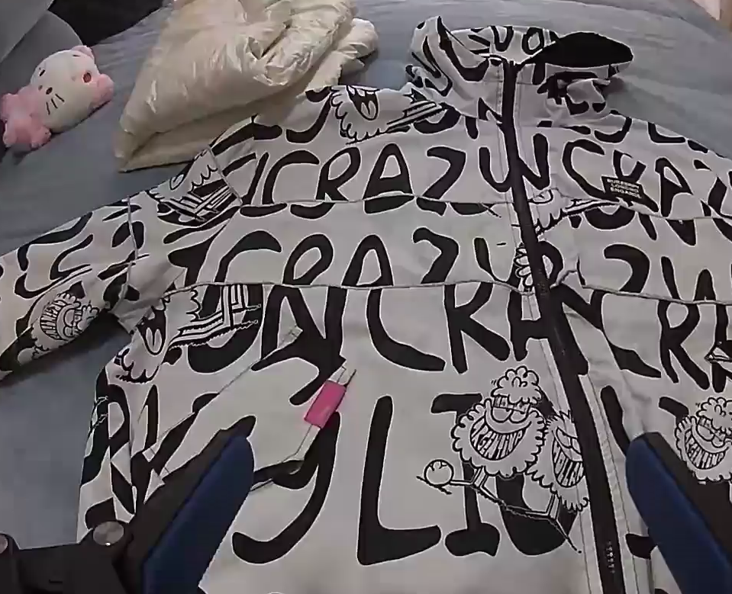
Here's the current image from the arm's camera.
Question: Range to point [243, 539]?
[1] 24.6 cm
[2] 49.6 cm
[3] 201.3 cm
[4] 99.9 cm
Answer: 1

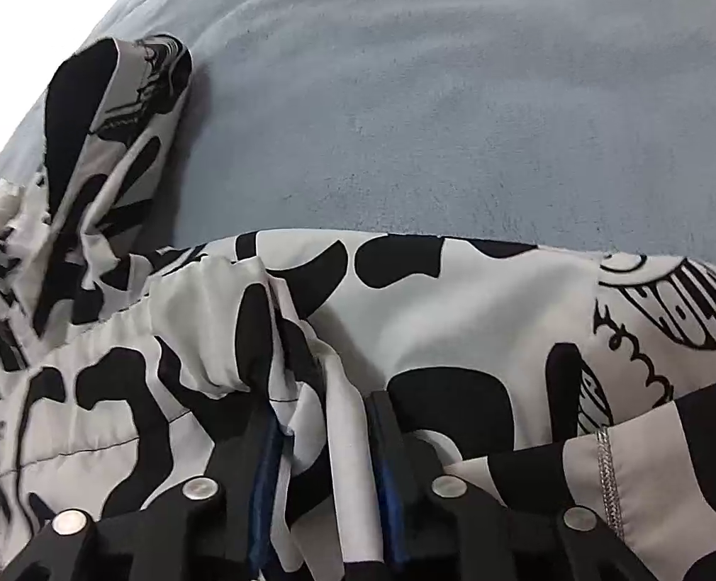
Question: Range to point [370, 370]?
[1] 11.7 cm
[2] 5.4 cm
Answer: 1

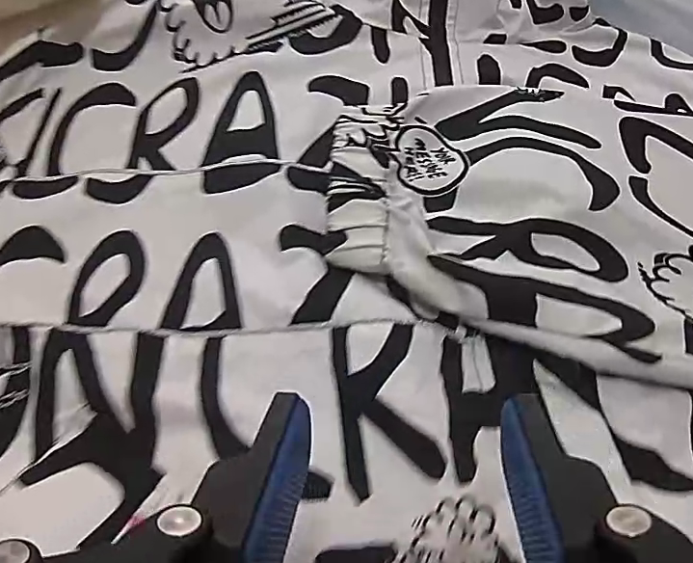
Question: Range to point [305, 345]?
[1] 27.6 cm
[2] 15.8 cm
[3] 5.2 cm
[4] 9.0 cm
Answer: 1

